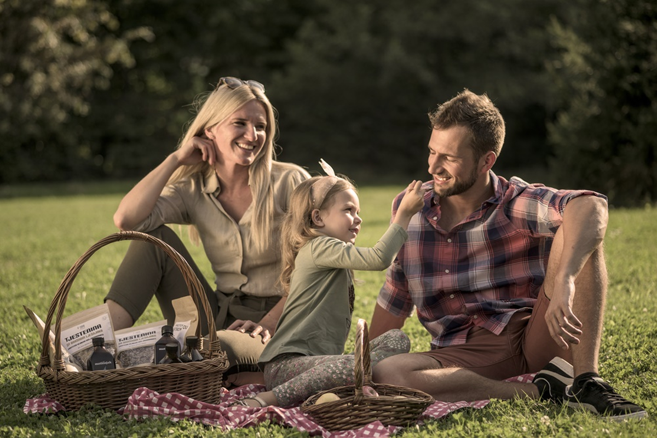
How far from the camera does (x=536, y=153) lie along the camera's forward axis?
2555cm

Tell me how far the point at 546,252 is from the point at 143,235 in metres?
2.12

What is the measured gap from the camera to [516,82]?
2423 cm

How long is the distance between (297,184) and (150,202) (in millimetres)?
899

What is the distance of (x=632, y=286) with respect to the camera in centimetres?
645

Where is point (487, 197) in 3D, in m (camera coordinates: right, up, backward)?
(0.88, 0.12, -4.16)

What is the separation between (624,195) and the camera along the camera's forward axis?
1273 cm

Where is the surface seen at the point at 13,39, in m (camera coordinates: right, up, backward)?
(-8.75, 5.00, -20.97)

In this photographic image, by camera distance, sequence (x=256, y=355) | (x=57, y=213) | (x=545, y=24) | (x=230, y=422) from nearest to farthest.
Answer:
(x=230, y=422)
(x=256, y=355)
(x=57, y=213)
(x=545, y=24)

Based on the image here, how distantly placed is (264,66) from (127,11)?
5124 millimetres

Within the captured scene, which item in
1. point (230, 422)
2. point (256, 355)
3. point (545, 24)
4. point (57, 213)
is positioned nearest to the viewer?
point (230, 422)

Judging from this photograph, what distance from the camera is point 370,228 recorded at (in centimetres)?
1115

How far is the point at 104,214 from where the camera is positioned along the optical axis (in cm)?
1384

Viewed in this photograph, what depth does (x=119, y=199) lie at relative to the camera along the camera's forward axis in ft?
57.9

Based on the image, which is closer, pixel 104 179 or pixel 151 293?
pixel 151 293

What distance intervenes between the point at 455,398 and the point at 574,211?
1096mm

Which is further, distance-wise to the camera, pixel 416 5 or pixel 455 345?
pixel 416 5

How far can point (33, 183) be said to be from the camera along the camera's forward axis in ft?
75.0

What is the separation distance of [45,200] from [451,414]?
15.9 metres

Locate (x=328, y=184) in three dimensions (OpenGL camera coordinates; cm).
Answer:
(0, 18, -397)

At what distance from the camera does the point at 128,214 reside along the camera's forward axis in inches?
176

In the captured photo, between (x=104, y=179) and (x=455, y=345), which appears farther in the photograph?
(x=104, y=179)

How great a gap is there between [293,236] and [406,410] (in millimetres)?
1152
